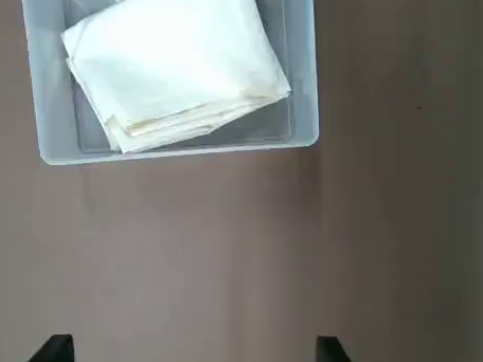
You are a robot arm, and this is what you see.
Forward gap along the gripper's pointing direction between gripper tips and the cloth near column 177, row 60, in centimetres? 39.3 cm
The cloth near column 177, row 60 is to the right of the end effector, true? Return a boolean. false
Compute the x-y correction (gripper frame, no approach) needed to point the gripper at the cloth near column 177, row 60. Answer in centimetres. left 5.3 cm; up 19.1 cm
